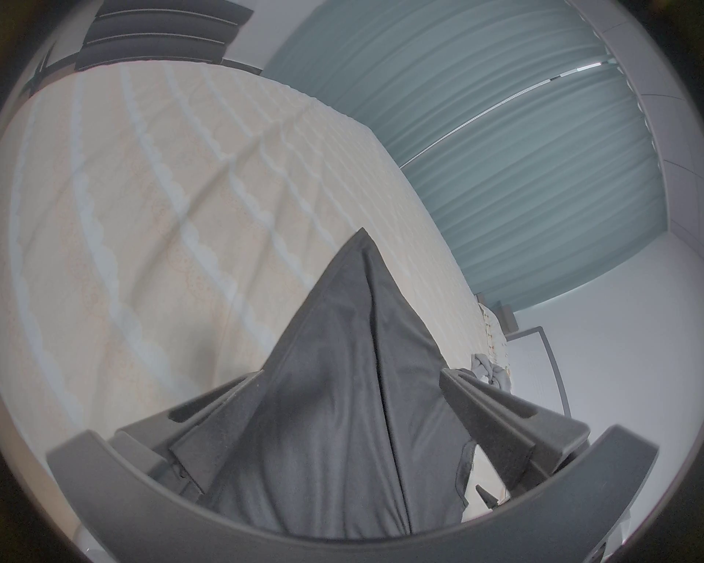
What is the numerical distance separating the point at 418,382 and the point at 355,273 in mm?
196

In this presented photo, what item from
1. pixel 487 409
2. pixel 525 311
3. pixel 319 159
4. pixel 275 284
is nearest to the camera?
pixel 487 409

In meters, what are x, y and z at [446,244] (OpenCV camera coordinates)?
(0.599, -0.231, 1.109)

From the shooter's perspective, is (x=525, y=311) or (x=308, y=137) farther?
(x=525, y=311)

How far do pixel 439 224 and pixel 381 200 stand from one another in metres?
1.115

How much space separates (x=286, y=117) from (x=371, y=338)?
438mm

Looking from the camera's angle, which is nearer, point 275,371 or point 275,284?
point 275,371

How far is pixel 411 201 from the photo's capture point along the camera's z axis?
81.1 cm

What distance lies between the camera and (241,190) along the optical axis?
0.175 meters

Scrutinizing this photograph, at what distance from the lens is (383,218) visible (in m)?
0.438

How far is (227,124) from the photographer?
0.597 ft

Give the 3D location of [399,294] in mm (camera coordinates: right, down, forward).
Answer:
(86, 24, 328)

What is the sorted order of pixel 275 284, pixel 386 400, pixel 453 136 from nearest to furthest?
1. pixel 275 284
2. pixel 386 400
3. pixel 453 136

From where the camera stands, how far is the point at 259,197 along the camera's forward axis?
0.621ft

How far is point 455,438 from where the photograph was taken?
303mm

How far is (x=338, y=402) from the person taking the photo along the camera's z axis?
0.523ft

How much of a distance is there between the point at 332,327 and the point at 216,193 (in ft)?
0.581

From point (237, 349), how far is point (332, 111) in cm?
82.7

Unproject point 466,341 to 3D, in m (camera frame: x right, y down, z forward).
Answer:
(0.437, 0.226, 0.629)

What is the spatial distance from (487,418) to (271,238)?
0.687 ft

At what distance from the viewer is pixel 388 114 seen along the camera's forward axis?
1.073 metres

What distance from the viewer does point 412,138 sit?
1119 millimetres

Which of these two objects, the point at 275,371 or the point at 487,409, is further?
the point at 275,371
